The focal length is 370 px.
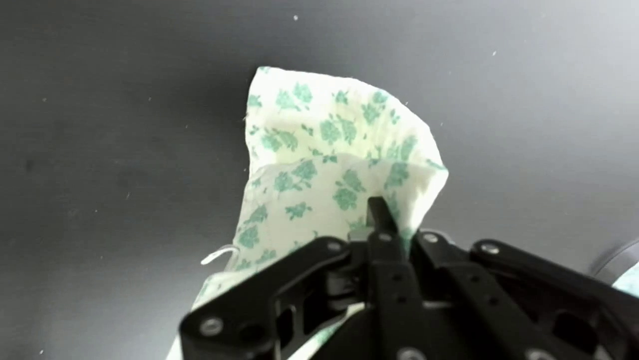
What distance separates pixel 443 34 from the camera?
257mm

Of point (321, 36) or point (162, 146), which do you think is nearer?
point (321, 36)

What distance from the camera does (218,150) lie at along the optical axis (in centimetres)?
27.9

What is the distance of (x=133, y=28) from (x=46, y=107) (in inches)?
3.28

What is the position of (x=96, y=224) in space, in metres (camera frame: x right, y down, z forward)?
(-0.183, 0.035, 0.298)

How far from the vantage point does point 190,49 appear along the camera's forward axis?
241 mm

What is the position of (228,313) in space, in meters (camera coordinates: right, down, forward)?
(-0.022, 0.032, 0.089)

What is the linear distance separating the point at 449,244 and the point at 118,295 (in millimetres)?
326

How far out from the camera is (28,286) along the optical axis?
1.050 feet

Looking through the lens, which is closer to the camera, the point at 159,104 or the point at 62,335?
the point at 159,104

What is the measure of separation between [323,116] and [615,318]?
0.169 meters

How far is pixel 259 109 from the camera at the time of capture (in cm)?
25.0

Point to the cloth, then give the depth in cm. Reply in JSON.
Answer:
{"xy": [309, 125], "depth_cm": 22.9}

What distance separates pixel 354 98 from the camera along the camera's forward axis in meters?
0.211

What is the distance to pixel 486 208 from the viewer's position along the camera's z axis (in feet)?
1.131

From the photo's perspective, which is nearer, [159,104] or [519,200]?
[159,104]

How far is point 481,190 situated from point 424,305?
26.7 cm

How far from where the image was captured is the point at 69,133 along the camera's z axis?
0.258 meters
